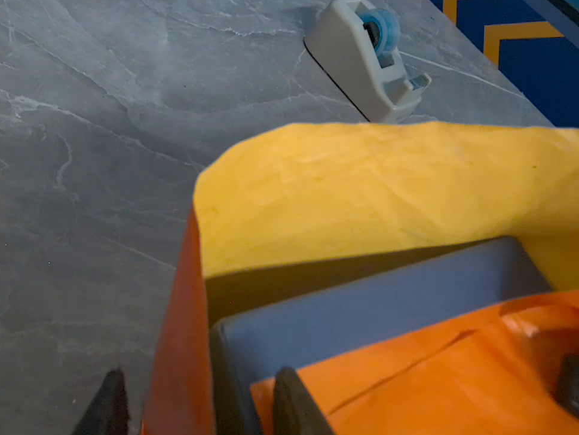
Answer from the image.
The gift box at (374, 303) is at a depth of 12.8 centimetres.
The depth of the tape dispenser at (365, 60) minus the depth of the paper at (480, 432) comes out to 24.4 centimetres.
Depth comparison of the point at (477, 407) and the point at (175, 111): the farther is the point at (175, 111).
The image puts the point at (368, 404) at a depth of 11.7 centimetres.
Given the point at (91, 360) and the point at (224, 87), the farther one from the lens is the point at (224, 87).
Between the point at (508, 116) and the point at (540, 337), the one that comes first in depth is the point at (540, 337).
